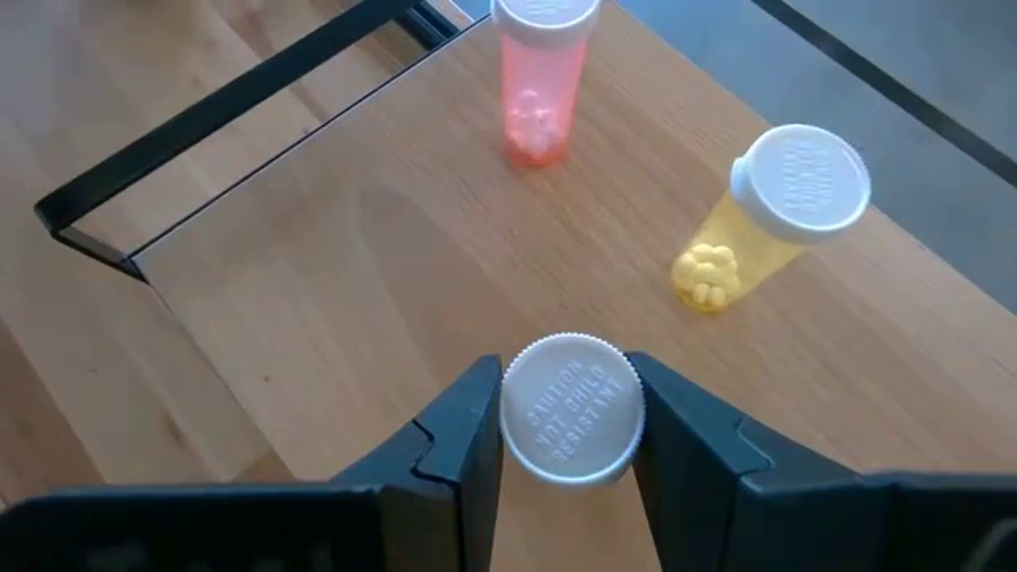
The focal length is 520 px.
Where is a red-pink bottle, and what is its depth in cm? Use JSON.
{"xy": [537, 80], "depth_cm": 14.3}
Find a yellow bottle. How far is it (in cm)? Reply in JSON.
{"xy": [763, 215], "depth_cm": 10.8}
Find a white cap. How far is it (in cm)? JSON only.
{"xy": [574, 409], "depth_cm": 9.0}
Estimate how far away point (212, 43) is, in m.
0.386
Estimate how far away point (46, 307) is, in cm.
31.1
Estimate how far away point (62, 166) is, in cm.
34.5
